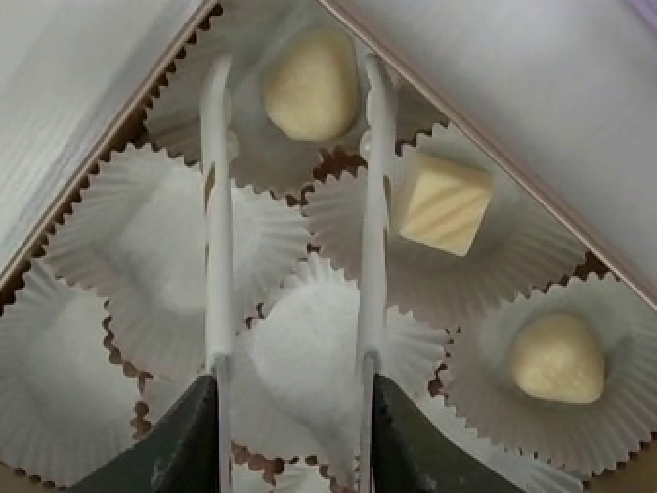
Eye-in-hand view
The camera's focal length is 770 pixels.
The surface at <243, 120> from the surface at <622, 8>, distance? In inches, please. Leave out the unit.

4.7

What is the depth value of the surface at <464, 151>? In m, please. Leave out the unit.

0.233

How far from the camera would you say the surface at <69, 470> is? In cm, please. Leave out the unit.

26.5

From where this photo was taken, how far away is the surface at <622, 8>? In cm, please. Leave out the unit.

23.5

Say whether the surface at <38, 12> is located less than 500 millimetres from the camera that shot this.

Yep

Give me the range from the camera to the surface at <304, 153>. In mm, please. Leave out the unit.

237

